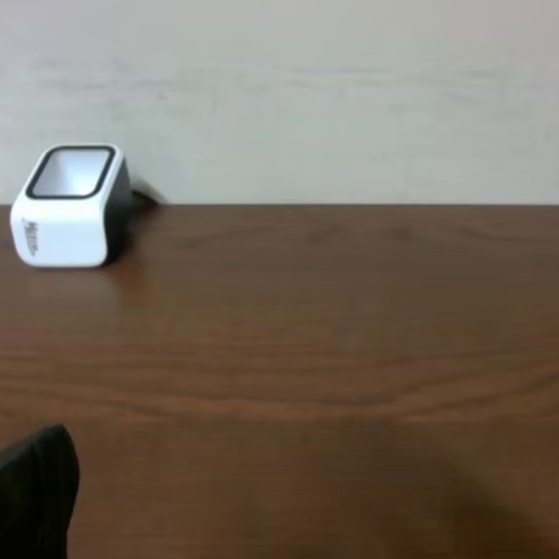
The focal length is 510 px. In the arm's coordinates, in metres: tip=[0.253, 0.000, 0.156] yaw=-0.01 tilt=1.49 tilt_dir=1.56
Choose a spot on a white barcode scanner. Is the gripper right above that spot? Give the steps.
White barcode scanner: at (70, 208)
Going straight down, the gripper lands: below the image
Offset right in the image ≈ -0.226 m
Offset up in the image ≈ 0.363 m
Image right, in the arm's axes = (cos(yaw), sin(yaw)) = (cos(-0.01), sin(-0.01)) = (1.000, -0.010)
Image up, in the arm's axes = (-sin(yaw), cos(yaw)) = (0.010, 1.000)
Move = offset right * image right + offset up * image up = -0.226 * (1.000, -0.010) + 0.363 * (0.010, 1.000) = (-0.222, 0.365) m
Goal = tip + move = (0.253, 0.000) + (-0.222, 0.365) = (0.031, 0.365) m
Length of the move = sqrt((-0.222)^2 + 0.365^2) = 0.427 m
Lined up (within 0.02 m)? 0.427 >= 0.02, so no
